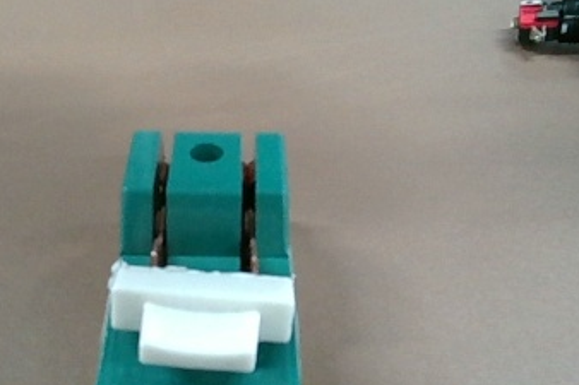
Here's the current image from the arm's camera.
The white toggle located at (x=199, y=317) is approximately 1 centimetre in width.
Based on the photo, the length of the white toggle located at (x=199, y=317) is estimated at 2 centimetres.
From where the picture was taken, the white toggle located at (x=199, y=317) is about 13 centimetres away.
